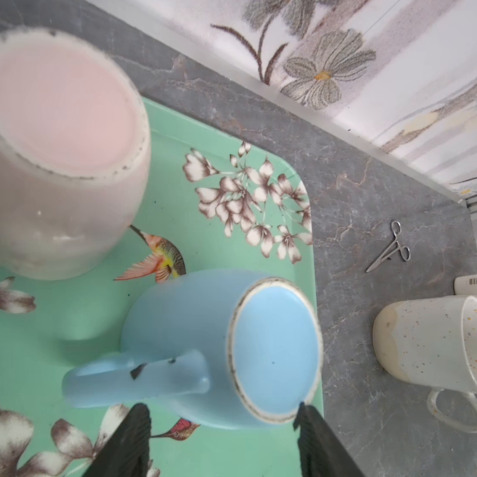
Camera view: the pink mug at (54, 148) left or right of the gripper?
I'm going with left.
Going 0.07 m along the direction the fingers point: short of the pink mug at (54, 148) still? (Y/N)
N
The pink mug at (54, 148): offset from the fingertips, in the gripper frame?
The gripper should go 0.053 m left, 0.074 m up and 0.034 m forward.
